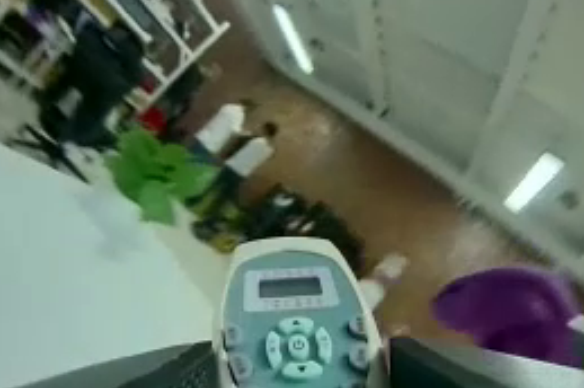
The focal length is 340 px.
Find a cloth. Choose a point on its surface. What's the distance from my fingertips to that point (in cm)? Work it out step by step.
Where the fingertips would meet: pixel (329, 325), depth ≈ 11.0 cm
Cloth: pixel (228, 122), depth ≈ 417.5 cm
Ahead = object depth − fingertip depth = 417.5 − 11.0 = 406.5 cm
Right of the fingertips ≈ -96.7 cm
Down from the fingertips ≈ -61.7 cm
Distance = √(ahead² + right² + down²) = √(406.5² + (-96.7)² + (-61.7)²) = 422.4 cm
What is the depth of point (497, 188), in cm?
400.7
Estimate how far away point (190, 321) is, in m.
0.539
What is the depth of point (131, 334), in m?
0.397
